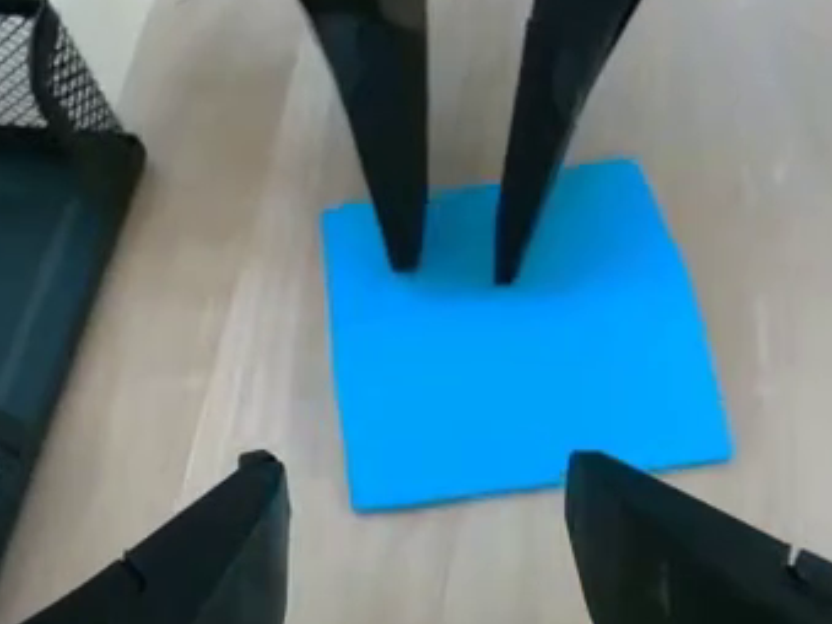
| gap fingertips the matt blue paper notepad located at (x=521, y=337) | 72 mm |
